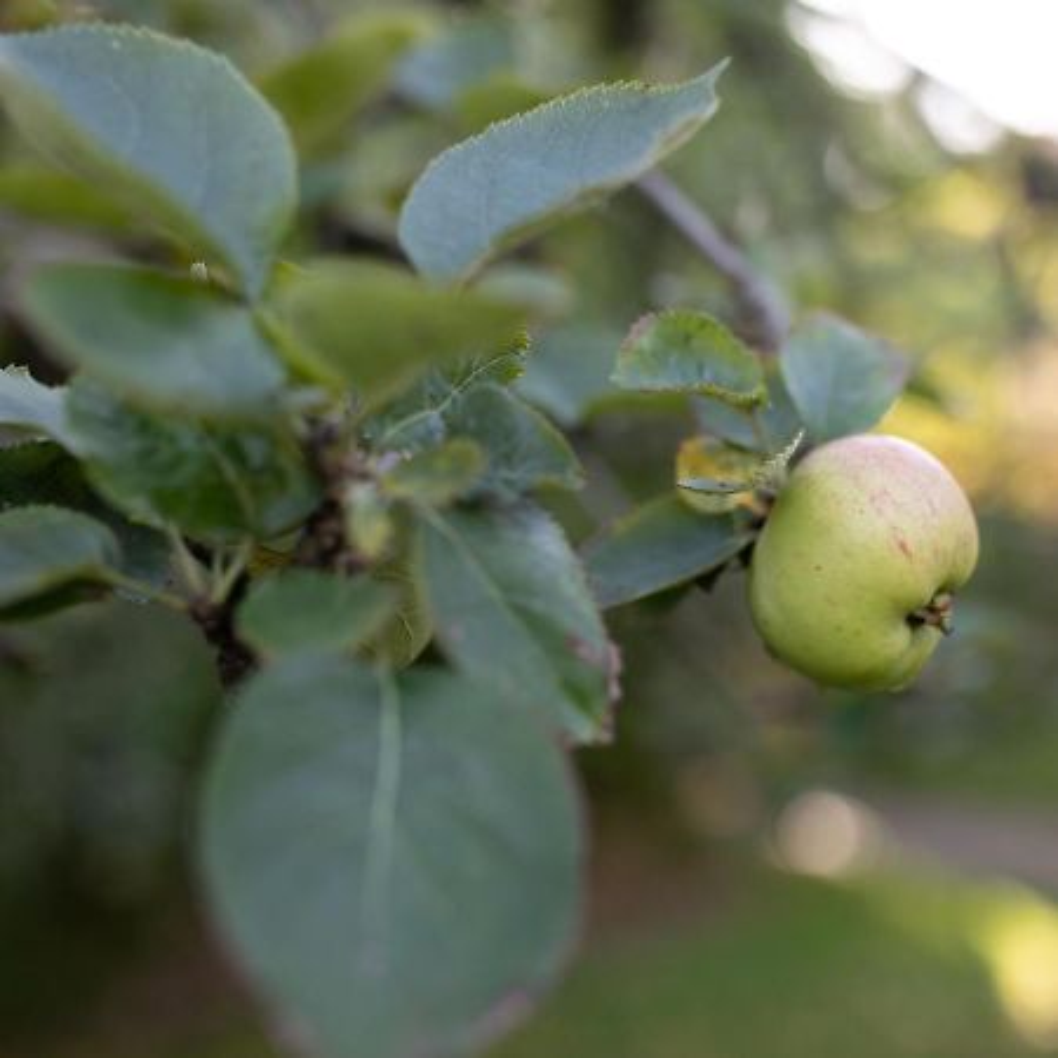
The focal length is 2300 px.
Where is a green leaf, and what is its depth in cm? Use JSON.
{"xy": [544, 168], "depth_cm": 46.3}
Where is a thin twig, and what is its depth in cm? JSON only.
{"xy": [722, 259], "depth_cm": 73.7}
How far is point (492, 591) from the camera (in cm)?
43.6
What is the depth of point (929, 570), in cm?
51.9
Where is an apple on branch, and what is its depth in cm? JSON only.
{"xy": [861, 563], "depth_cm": 51.4}
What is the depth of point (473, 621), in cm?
43.1
